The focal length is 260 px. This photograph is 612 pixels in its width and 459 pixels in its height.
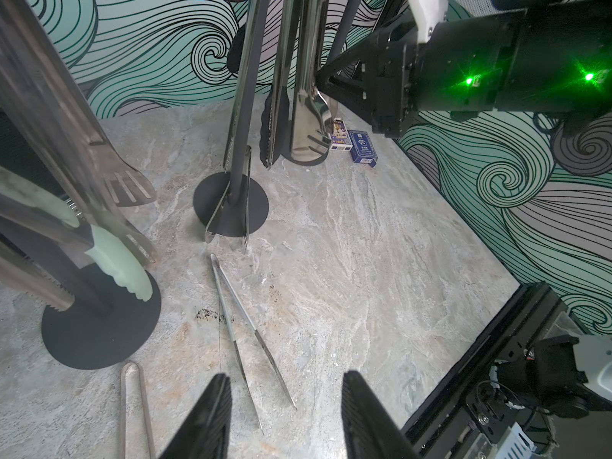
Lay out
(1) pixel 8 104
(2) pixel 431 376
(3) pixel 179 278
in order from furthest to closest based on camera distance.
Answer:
1. (2) pixel 431 376
2. (3) pixel 179 278
3. (1) pixel 8 104

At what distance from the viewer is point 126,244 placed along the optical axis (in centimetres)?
16.9

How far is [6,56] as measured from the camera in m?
0.100

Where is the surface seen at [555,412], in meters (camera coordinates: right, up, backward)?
(0.351, -0.243, -0.389)

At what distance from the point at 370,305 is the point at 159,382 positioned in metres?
0.354

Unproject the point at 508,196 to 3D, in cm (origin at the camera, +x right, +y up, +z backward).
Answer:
(49.1, 7.6, -67.1)

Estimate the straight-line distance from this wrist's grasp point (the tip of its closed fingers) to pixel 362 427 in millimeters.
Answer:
32

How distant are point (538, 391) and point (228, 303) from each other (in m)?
0.476

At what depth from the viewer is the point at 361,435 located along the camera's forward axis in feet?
0.238

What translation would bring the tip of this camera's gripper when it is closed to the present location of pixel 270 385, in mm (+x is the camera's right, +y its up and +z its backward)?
(-45, -158, -269)

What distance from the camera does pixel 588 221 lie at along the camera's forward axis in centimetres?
58.3

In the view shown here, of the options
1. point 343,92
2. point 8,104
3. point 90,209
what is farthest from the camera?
point 343,92

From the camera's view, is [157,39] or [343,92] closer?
[343,92]

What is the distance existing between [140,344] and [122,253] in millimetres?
242

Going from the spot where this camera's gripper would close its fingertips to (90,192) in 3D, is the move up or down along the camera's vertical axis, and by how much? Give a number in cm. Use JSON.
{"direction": "up", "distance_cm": 7.3}

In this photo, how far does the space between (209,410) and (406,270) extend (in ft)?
1.751

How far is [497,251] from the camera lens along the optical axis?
2.385 feet

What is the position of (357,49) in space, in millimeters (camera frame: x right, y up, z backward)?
(45, 151, -238)

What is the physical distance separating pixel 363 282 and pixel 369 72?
0.355m

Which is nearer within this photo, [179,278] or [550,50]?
[550,50]

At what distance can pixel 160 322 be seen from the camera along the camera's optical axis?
353 mm

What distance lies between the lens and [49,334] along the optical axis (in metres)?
0.301

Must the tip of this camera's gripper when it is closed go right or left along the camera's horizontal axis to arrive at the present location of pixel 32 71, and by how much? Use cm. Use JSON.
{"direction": "left", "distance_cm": 11.9}

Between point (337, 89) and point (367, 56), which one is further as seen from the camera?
point (337, 89)

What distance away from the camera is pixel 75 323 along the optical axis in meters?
0.315

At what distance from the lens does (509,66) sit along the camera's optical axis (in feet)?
0.607

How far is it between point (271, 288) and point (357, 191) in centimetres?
31.0
